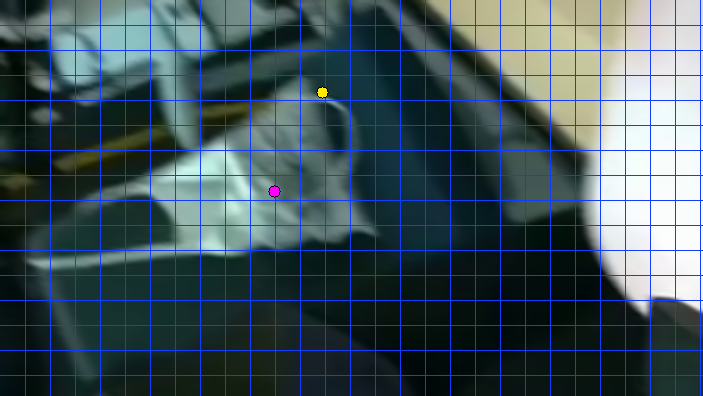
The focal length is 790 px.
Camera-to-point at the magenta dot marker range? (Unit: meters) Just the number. 1.28
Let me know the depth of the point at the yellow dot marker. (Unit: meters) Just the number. 1.36
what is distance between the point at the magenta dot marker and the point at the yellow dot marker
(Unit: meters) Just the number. 0.20
